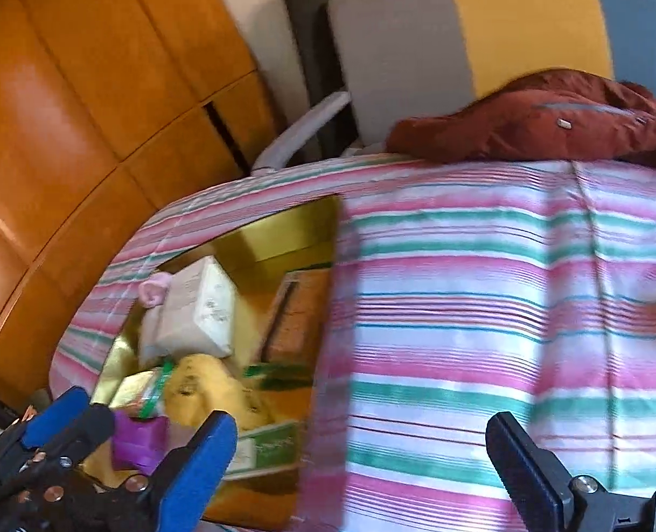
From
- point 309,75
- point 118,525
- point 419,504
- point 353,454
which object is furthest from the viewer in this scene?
point 309,75

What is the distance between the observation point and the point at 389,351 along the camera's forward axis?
0.22 m

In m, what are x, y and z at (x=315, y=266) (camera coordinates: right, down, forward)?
(-0.011, 0.000, 0.292)

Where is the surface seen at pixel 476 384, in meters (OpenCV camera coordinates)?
(0.091, 0.071, 0.180)

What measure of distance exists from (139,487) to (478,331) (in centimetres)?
20.9

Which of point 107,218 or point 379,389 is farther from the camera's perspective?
point 107,218

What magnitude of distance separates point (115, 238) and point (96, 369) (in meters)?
0.56

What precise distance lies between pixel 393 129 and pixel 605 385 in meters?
0.40

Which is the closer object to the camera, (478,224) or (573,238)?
(573,238)

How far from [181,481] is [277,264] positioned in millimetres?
294

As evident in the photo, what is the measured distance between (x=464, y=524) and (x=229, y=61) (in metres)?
1.48

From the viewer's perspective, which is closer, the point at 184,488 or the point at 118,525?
the point at 118,525

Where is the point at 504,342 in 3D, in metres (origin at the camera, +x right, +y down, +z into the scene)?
(0.116, 0.048, 0.192)

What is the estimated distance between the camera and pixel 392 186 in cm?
37.2

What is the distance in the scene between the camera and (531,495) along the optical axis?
0.06 meters

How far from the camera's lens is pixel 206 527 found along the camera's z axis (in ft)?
0.57

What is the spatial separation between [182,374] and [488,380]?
0.20 meters

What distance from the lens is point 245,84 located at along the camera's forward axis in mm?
1203

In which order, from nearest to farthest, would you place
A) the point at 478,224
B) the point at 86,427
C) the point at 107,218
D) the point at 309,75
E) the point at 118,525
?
1. the point at 118,525
2. the point at 86,427
3. the point at 478,224
4. the point at 107,218
5. the point at 309,75

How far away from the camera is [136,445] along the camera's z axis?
0.20 metres

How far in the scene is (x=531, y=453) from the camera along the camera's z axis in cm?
6.9

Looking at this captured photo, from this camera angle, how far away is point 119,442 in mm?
204

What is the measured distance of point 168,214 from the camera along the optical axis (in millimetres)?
710
